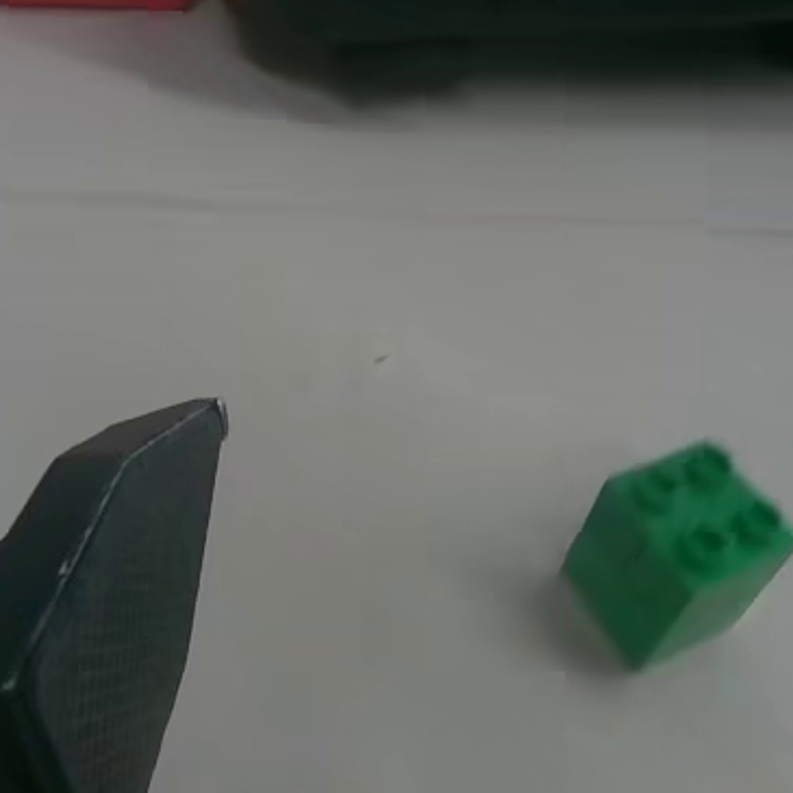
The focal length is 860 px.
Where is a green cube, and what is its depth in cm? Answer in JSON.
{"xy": [678, 544], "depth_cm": 15.8}
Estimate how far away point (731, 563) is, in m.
0.156
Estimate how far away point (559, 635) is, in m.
0.176
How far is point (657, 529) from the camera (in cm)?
16.1
